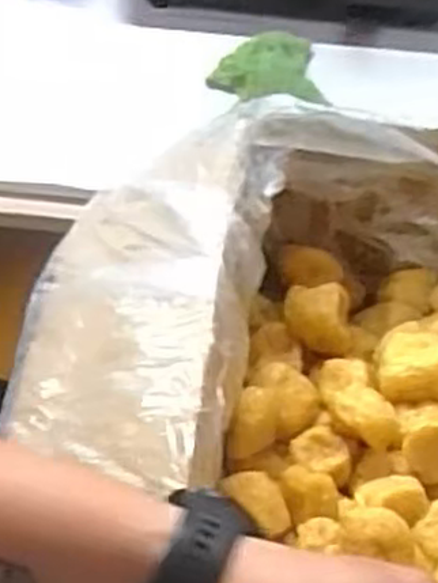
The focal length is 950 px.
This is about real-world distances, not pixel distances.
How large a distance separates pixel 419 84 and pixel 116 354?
0.56 m

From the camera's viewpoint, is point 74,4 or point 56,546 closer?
point 56,546

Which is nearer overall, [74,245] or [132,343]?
[132,343]

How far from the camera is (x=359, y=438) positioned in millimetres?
594

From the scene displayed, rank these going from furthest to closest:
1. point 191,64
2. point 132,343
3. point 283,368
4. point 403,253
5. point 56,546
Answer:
point 191,64, point 403,253, point 283,368, point 132,343, point 56,546

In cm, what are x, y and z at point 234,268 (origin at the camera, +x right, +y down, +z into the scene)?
(1.0, -1.3, 56.0)

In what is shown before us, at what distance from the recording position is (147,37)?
1.00m

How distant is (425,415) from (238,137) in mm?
206

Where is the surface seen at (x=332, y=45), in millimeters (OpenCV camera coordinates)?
(112, -240, 947)

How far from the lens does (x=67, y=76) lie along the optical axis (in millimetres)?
1027

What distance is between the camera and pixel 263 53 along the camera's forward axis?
911mm

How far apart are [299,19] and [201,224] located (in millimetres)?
484

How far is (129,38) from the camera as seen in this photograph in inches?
39.57

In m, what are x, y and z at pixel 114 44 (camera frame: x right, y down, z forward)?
(-0.103, -0.249, 1.008)

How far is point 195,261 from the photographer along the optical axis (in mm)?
549

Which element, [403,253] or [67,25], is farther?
[67,25]

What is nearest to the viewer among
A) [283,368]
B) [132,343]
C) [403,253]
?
[132,343]

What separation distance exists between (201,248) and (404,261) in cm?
23.4

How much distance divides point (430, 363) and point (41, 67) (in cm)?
60.2

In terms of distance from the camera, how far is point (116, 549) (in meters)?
0.33

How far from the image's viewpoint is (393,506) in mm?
528

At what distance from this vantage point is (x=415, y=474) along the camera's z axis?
1.870 feet

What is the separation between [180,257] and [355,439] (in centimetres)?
16.3
